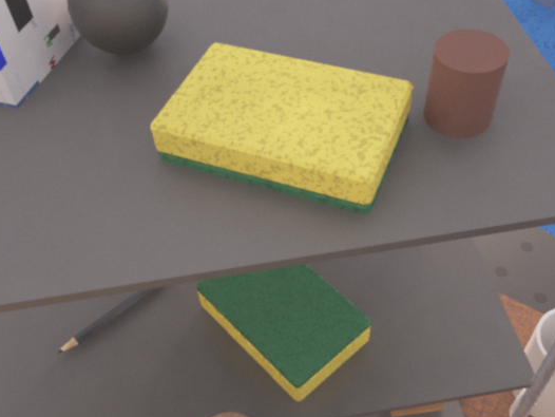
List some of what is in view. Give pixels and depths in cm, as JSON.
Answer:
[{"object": "pencil", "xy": [106, 318], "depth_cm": 47.0}, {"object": "sponge", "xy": [288, 323], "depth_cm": 43.6}, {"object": "cylinder", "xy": [464, 82], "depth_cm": 29.5}]

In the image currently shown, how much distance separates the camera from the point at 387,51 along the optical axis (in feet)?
1.217

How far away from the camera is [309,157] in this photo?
0.929 ft

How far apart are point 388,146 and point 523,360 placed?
0.232 meters

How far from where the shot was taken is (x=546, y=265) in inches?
28.17

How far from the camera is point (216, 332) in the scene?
1.526 feet

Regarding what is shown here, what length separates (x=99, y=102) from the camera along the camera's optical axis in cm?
35.5

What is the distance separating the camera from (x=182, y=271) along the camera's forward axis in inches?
10.86

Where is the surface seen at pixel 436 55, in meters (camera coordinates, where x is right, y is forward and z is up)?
(0.074, 0.300, 0.072)

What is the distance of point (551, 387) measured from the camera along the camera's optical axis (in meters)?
0.556

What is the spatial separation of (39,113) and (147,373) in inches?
7.78

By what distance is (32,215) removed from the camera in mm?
302

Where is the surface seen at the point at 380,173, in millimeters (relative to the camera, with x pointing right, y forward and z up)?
(46, 288, 16)
